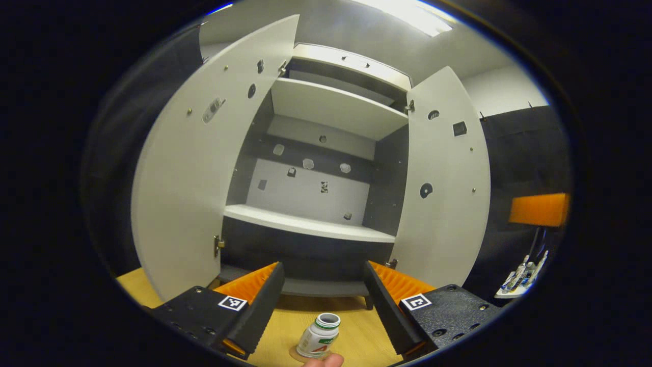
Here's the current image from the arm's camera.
Query: Find the difference in distance from the camera, the point at (420, 107) versus the point at (408, 296). Answer in cm.
Result: by 32.0 cm
Query: Find the difference in distance from the camera, the point at (304, 141) versus the point at (256, 243). Answer in cm.
Result: by 10.8 cm
Query: Between the point at (304, 141) and the point at (408, 296), what's the distance, in cm?
Result: It's about 63.2 cm.
Query: Depth reading at the point at (309, 74), in cm?
Result: The camera is 49.0 cm from the point at (309, 74).
Query: What's the straight distance from the point at (420, 107) over to the point at (256, 243), in cm?
Result: Somewhere around 76.1 cm.
Query: Range to the point at (392, 160), in cm?
Result: I'd say 53.1 cm.
